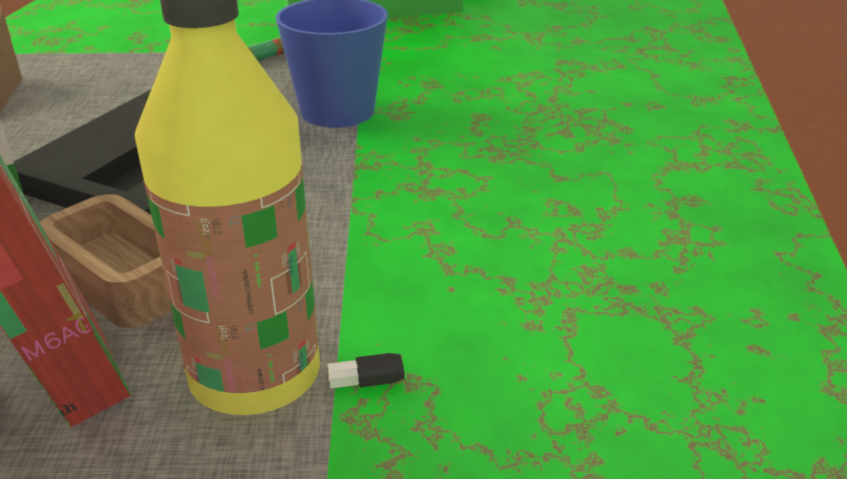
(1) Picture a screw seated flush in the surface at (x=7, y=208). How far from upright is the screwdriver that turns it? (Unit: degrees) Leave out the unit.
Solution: 90
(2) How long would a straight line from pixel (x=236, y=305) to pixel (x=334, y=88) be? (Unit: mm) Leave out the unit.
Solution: 319
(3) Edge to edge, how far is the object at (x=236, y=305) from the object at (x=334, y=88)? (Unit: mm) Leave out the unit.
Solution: 241
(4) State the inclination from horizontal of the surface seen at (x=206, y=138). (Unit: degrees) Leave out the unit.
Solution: 62
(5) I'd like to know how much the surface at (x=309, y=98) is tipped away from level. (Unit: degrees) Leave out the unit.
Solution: 81
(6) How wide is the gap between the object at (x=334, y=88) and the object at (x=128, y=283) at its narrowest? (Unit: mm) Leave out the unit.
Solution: 191
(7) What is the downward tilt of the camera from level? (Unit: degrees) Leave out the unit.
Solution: 34
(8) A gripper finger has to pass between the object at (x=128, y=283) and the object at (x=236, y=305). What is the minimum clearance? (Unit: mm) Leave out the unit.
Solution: 39
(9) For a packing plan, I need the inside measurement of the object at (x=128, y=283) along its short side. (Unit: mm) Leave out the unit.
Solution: 38
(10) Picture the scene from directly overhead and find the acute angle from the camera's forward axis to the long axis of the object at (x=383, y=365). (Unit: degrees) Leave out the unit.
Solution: 79
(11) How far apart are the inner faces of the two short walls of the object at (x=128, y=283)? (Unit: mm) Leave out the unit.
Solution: 80
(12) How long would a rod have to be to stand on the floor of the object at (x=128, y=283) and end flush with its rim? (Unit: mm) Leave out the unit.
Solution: 24
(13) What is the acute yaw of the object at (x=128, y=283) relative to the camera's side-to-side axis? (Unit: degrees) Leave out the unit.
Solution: 42
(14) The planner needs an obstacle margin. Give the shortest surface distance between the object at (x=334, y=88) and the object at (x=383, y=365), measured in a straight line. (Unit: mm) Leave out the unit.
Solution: 287
